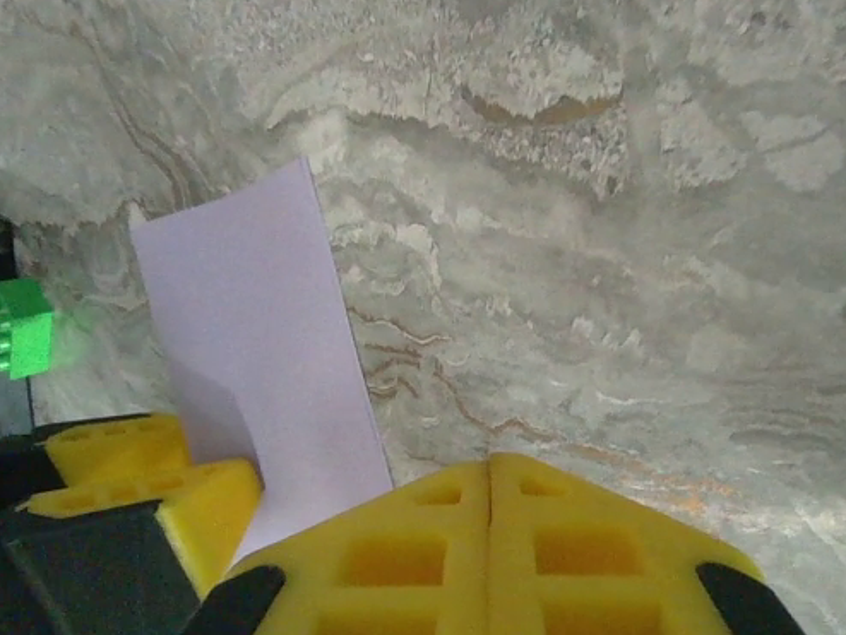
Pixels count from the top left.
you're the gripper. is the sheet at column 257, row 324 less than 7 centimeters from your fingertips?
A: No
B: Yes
A: No
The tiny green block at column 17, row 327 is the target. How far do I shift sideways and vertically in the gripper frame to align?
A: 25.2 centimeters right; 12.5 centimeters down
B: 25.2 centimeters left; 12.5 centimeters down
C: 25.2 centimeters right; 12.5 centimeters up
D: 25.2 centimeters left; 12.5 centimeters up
B: 25.2 centimeters left; 12.5 centimeters down
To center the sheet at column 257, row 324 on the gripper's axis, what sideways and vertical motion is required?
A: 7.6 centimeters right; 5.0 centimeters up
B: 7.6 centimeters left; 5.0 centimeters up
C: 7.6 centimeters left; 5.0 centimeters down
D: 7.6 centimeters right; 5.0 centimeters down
C: 7.6 centimeters left; 5.0 centimeters down
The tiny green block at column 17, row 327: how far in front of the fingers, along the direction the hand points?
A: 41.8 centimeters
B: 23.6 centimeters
B: 23.6 centimeters
